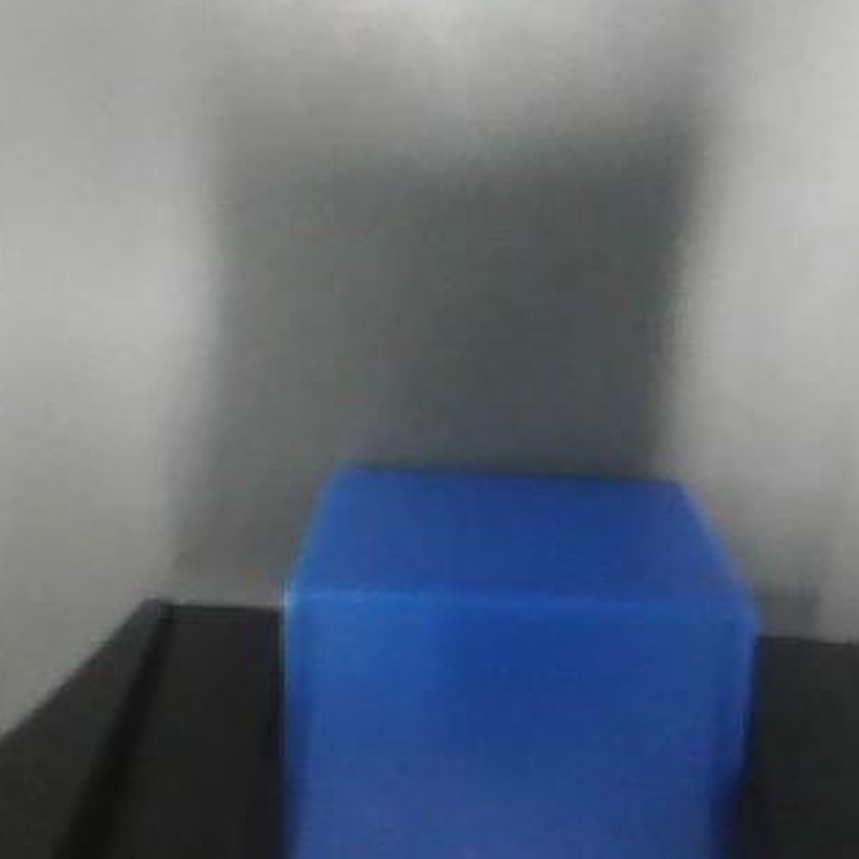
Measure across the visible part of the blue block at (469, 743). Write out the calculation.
Real size: about 3.5 cm
Edges: (287, 738), (742, 751)
Size in pixels = sqrt((742 - 287)^2 + (751 - 738)^2) = 455 px
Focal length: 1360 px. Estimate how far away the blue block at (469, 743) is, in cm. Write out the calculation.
Distance = focal length * real size / size in pixels = 1360 * 3.5 / 455 = 10.5 cm
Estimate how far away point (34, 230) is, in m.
0.126
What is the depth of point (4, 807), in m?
0.086
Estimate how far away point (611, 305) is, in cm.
13.1
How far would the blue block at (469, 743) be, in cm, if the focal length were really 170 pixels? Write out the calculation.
Distance = focal length * real size / size in pixels = 170 * 3.5 / 455 = 1.3 cm
